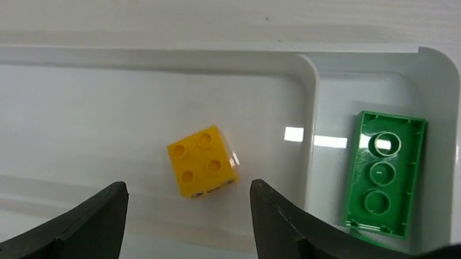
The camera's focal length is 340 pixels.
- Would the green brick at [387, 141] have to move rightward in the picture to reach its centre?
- no
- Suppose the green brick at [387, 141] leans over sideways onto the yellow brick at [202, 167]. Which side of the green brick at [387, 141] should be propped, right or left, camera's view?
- left
